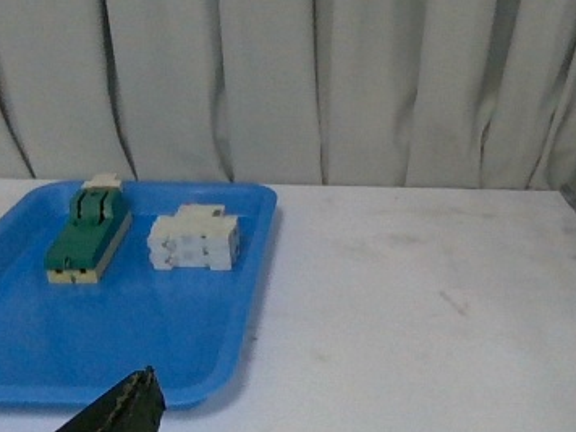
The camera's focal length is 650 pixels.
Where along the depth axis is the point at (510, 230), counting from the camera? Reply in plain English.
About 0.661 m from the camera.
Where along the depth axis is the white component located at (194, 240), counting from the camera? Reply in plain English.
About 0.593 m from the camera.
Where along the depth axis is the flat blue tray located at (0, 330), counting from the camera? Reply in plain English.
About 0.546 m from the camera.
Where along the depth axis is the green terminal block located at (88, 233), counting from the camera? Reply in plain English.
About 0.622 m from the camera.
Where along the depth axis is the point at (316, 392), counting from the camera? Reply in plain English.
About 0.461 m from the camera.
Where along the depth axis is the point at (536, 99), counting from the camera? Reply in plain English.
About 0.663 m from the camera.
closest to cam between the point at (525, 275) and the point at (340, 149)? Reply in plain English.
The closer one is the point at (525, 275).
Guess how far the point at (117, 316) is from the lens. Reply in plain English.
The camera is 0.554 m from the point at (117, 316).
